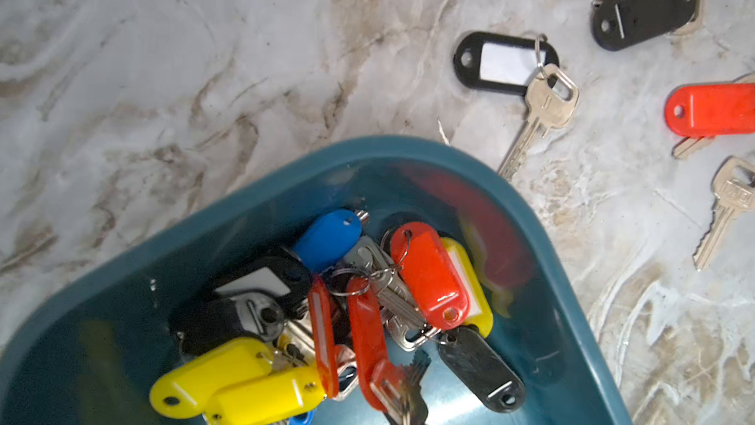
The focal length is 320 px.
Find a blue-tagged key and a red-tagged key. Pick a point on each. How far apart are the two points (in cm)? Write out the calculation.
Blue-tagged key: pixel (330, 237), depth ≈ 12.0 cm
Red-tagged key: pixel (431, 279), depth ≈ 12.0 cm
Offset in the image plane ≈ 4.1 cm
Depth offset = 12.0 - 12.0 = 0.0 cm
Total distance = √(offset in the image plane² + depth offset²) = √(4.1² + 0.0²) = 4.1 cm
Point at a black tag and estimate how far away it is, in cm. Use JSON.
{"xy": [650, 8], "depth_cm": 14.4}
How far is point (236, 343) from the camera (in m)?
0.127
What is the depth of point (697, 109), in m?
0.149
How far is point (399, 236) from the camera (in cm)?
12.5
